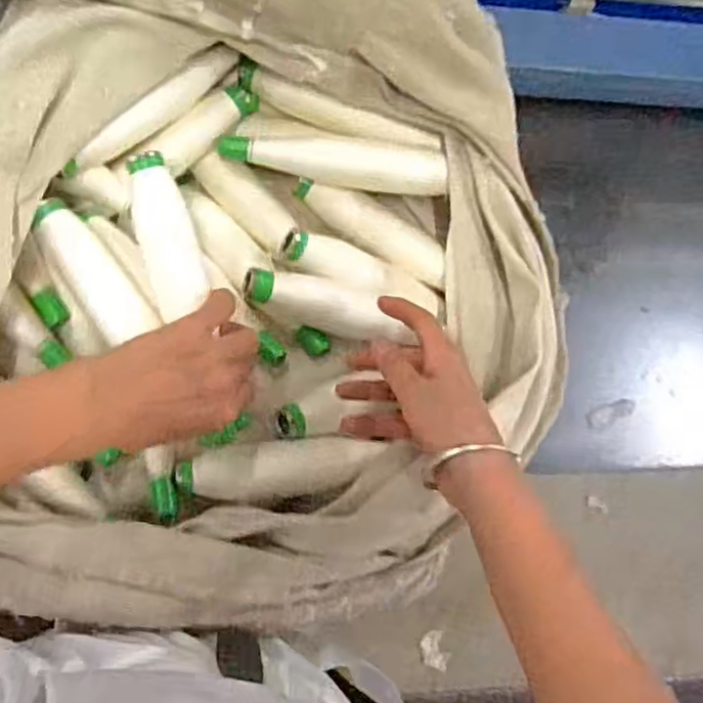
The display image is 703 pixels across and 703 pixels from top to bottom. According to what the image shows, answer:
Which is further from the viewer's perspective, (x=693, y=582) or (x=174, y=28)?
(x=693, y=582)

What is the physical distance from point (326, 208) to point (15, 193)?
0.234m

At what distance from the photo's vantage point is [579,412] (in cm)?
138.6

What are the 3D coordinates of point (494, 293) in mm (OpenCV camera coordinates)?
(98, -43, 515)

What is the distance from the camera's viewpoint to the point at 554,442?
140.1 cm

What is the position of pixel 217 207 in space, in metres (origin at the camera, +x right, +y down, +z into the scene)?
(-0.109, -0.118, 0.555)

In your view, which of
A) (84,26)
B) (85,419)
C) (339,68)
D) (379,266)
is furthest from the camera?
(379,266)

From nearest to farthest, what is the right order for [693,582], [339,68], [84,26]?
[84,26], [339,68], [693,582]

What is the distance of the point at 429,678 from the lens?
1.238 metres

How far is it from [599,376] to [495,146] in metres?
0.956

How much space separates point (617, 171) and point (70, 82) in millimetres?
1104

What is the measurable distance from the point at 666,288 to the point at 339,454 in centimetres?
106.1

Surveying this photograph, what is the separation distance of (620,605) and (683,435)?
1.074ft

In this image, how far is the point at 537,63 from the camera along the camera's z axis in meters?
1.177

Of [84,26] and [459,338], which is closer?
[84,26]

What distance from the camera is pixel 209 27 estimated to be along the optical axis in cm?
45.0

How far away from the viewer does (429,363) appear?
44.0 centimetres

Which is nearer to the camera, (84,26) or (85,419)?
(85,419)

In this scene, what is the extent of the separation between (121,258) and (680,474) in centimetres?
125.4

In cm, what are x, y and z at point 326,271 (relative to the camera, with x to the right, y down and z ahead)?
(-2.1, -6.4, 55.5)

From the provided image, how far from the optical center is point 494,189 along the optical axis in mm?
514

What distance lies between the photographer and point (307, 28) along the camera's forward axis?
46.9 centimetres

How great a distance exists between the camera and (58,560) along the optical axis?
0.429m
